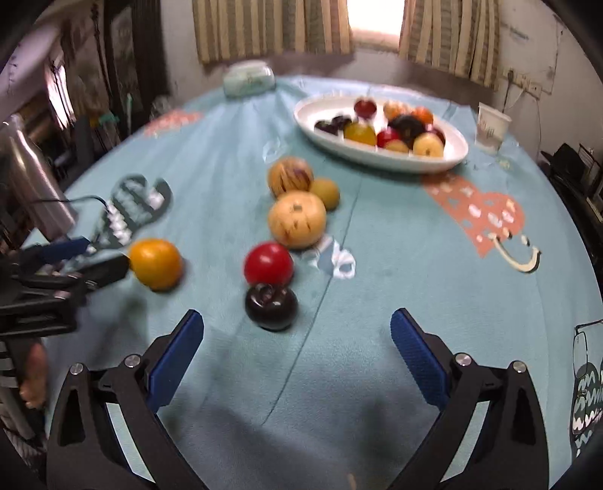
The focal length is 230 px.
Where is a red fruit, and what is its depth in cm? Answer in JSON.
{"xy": [268, 262], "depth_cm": 14.3}
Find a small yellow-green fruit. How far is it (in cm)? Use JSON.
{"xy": [323, 187], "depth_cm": 19.4}
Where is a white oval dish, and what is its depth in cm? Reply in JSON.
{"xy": [312, 109], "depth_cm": 32.5}
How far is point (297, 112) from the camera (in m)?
0.286
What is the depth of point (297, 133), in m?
0.309
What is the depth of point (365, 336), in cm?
13.1
